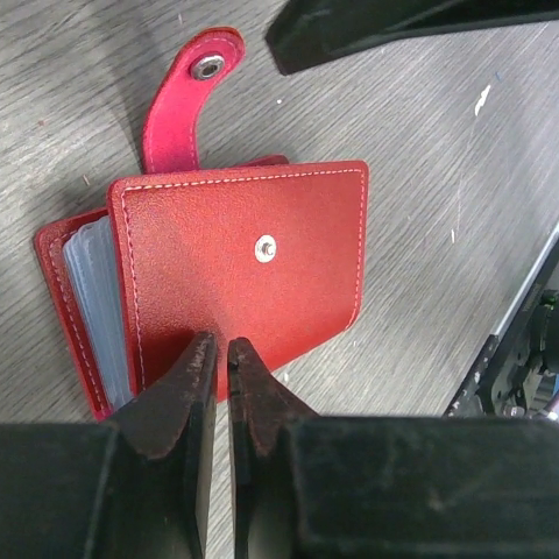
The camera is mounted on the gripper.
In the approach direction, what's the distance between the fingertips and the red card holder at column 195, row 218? Around 0.8 in
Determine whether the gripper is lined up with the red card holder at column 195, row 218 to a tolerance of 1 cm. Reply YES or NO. NO
